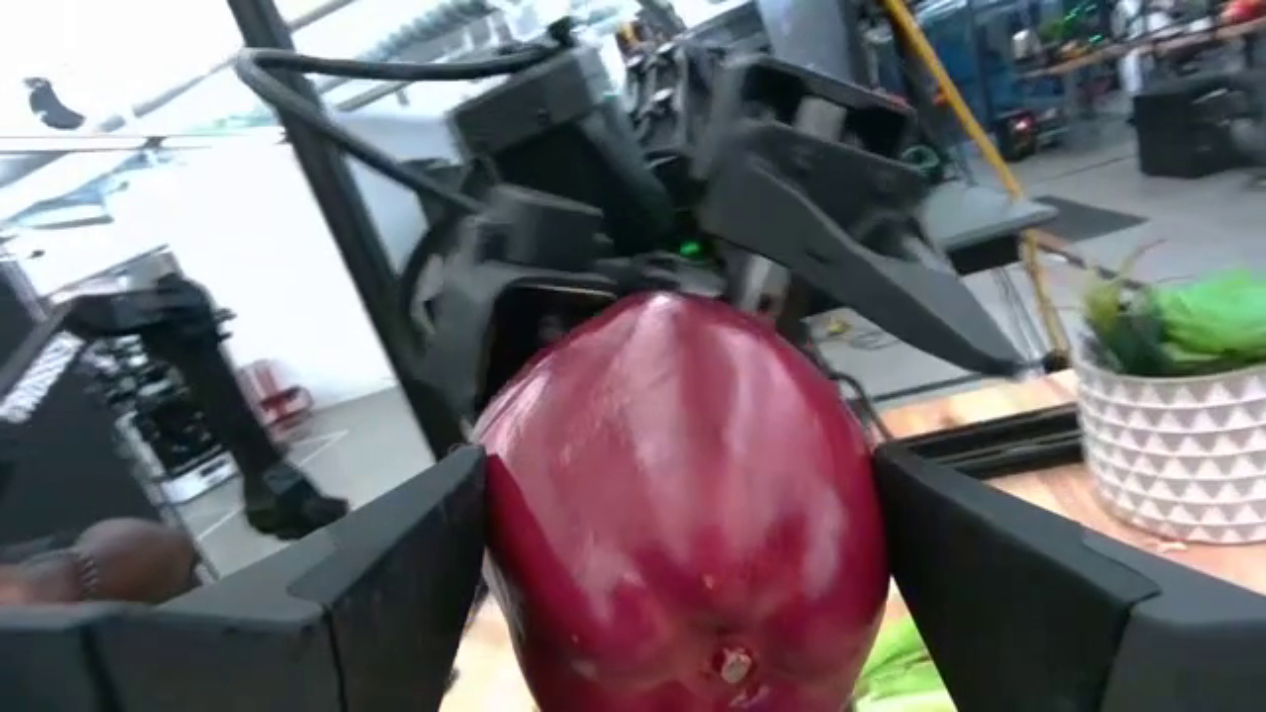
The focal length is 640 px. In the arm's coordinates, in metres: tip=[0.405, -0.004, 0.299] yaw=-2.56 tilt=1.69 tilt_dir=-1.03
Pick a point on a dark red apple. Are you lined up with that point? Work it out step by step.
Dark red apple: at (681, 503)
Spot straight below the gripper: (688, 469)
Offset right in the picture ≈ -0.001 m
Offset up in the picture ≈ -0.023 m
Picture right, in the arm's axes = (cos(yaw), sin(yaw)) = (cos(-2.56), sin(-2.56)) = (-0.836, -0.549)
Picture up, in the arm's axes = (-sin(yaw), cos(yaw)) = (0.549, -0.836)
Move = offset right × picture right + offset up × picture up = -0.001 × (-0.836, -0.549) + (-0.023) × (0.549, -0.836) = (-0.012, 0.020) m
Target = tip + move = (0.405, -0.004) + (-0.012, 0.020) = (0.393, 0.016) m
Distance to move = √((-0.012)² + 0.020²) = 0.023 m
Lined up (within 0.02 m)? 0.023 ≥ 0.02, so no
